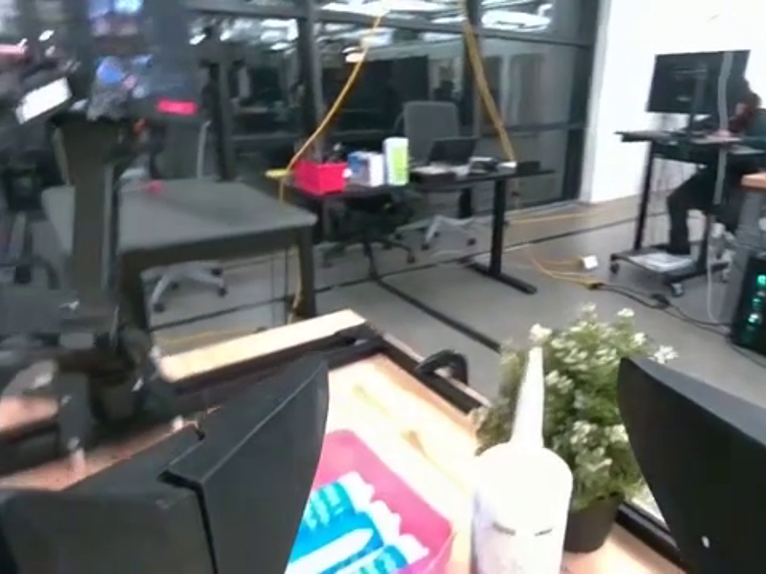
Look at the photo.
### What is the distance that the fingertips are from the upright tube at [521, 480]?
17.0 cm.

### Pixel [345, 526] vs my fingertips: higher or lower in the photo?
Lower.

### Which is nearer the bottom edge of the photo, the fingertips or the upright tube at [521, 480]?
The upright tube at [521, 480].

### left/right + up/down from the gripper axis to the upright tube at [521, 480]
3.3 cm right, then 12.5 cm down.

